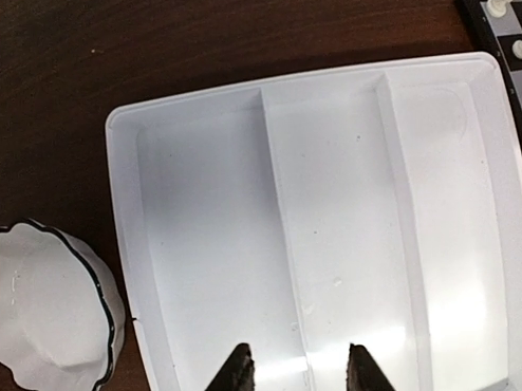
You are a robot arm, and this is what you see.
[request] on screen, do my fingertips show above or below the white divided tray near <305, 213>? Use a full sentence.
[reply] In the photo, the fingertips are below the white divided tray near <305, 213>.
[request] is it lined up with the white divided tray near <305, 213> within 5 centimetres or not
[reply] Yep.
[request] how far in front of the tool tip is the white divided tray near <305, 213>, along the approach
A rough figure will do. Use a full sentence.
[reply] The forward distance from the fingertips along the gripper's pointing direction to the white divided tray near <305, 213> is 6 inches.
